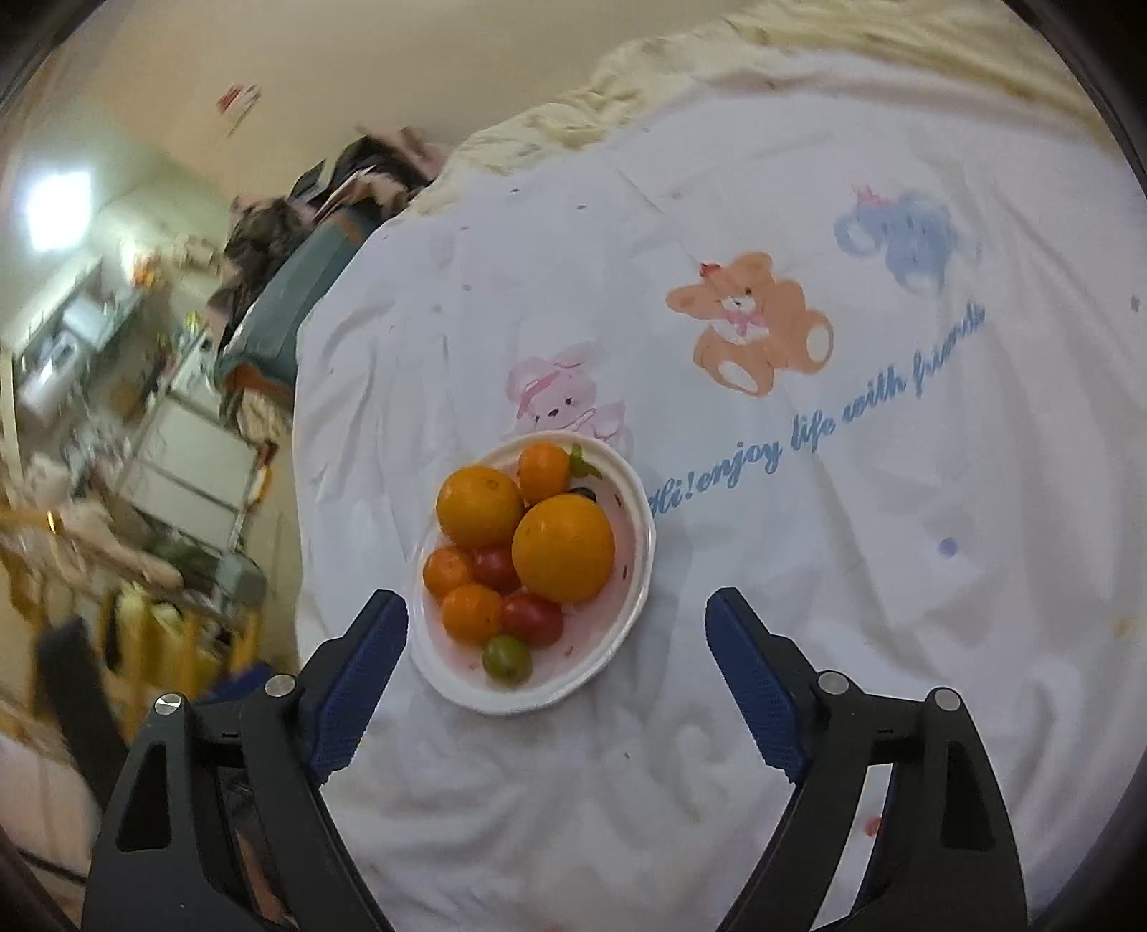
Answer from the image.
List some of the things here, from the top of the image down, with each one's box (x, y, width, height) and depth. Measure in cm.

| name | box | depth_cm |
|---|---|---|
| white bowl | [407, 432, 248, 283] | 24.6 |
| orange fruit | [518, 442, 53, 63] | 28.5 |
| green fruit | [570, 444, 34, 34] | 30.1 |
| orange fruit | [436, 465, 89, 84] | 29.2 |
| orange fruit | [512, 493, 102, 110] | 23.9 |
| orange fruit | [422, 546, 53, 55] | 29.6 |
| red tomato | [472, 546, 48, 49] | 28.8 |
| orange fruit | [441, 583, 62, 64] | 26.3 |
| red tomato | [503, 591, 60, 57] | 25.2 |
| green fruit | [482, 634, 50, 51] | 24.2 |

